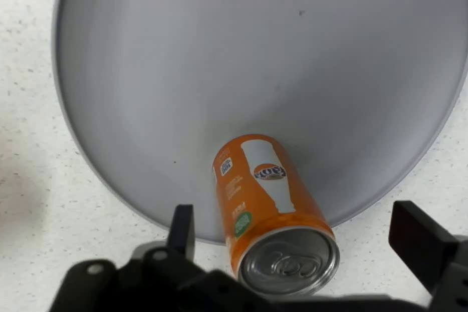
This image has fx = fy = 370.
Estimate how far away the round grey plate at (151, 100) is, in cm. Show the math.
Physical size ≈ 26.3 cm
Edge pixels: (66, 121), (445, 121)
Apparent size = 445 − 66 = 379 px
Distance = focal length × physical size ÷ apparent size = 370 × 26.3 ÷ 379 = 25.7 cm
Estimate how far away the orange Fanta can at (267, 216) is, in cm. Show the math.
Physical size ≈ 5.3 cm
Edge pixels: (222, 227), (317, 206)
Apparent size = √((317 − 222)² + (227 − 206)²) = 97 px
Distance = focal length × physical size ÷ apparent size = 370 × 5.3 ÷ 97 = 20.2 cm
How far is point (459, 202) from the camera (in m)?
0.33
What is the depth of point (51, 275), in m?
0.30
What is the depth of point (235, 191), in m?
0.21
